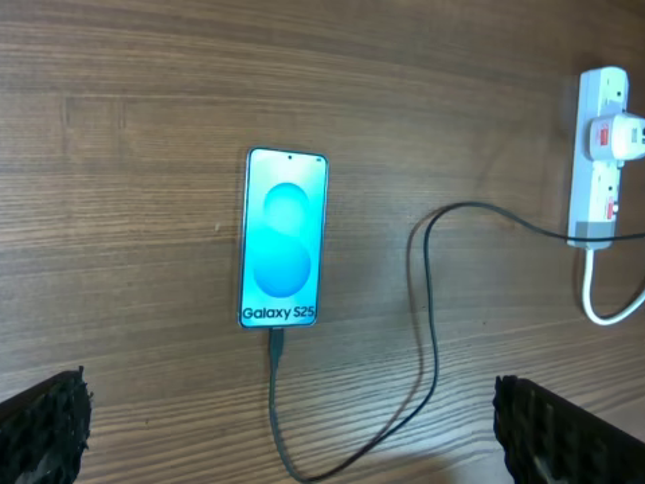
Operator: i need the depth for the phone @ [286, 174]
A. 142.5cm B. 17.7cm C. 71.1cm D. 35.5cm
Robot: D
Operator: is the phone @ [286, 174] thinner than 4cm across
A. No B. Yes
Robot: A
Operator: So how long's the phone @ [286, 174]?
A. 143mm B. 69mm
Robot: A
